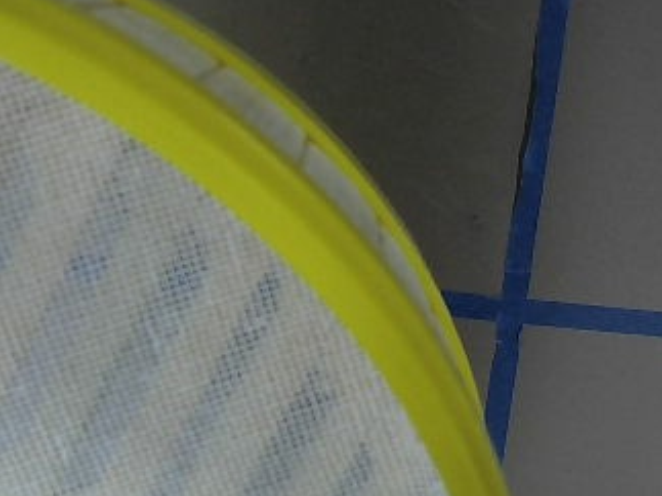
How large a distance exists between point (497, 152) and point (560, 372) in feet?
0.291

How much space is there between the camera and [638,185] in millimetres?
339

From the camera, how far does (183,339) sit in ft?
0.500

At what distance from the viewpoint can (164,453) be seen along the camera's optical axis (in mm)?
158

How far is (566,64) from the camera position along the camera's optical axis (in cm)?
33.1

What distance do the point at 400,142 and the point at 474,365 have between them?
0.090 metres

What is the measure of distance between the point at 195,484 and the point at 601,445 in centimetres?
24.3

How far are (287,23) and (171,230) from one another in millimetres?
202

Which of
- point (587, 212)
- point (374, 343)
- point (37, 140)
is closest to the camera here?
point (374, 343)

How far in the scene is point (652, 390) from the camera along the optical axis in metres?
0.356

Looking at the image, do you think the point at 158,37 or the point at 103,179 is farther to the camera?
the point at 103,179

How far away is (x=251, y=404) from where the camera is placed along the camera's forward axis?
15.5 cm

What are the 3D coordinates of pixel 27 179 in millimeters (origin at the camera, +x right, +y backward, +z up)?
(-44, -145, 10)

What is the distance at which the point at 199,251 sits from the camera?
147 mm

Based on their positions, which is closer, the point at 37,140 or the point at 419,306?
the point at 419,306

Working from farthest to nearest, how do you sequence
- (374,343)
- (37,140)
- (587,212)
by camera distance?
(587,212)
(37,140)
(374,343)

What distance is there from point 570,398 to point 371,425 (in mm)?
225

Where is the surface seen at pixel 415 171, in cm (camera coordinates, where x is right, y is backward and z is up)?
(3.0, -34.3, 2.8)

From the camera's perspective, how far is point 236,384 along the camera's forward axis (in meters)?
0.154

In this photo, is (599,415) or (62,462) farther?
(599,415)

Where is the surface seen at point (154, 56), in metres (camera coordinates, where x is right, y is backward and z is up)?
(-0.020, -0.113, 0.022)

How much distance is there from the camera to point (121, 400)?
0.156 meters

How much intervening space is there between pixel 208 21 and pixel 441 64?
0.269ft
